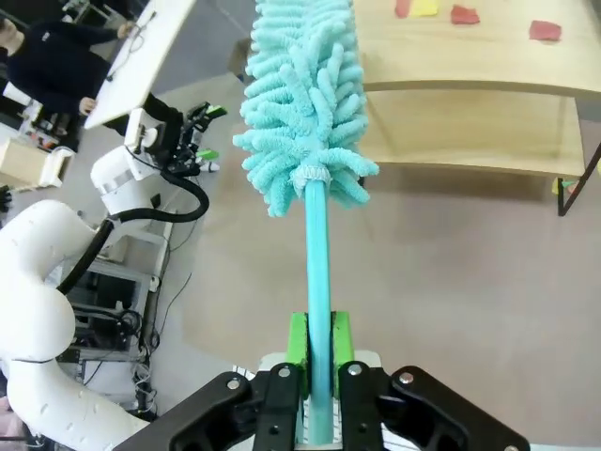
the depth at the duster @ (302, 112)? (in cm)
14.9cm.
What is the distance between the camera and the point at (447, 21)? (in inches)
10.9in.
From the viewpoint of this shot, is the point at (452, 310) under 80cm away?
Yes.
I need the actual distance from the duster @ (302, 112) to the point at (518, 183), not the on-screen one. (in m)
0.515m.
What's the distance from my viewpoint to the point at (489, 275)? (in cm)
49.2cm.
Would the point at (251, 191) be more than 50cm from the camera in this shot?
Yes.
